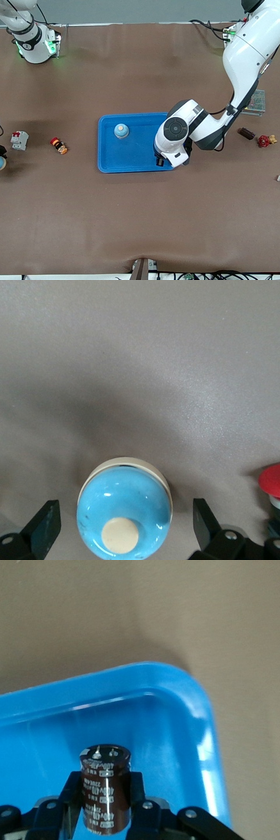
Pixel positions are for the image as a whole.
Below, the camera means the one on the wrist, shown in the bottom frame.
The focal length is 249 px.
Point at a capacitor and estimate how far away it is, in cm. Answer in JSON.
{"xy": [104, 790], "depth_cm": 13.3}
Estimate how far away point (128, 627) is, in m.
0.162
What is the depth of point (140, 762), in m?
0.180
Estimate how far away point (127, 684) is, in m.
0.139
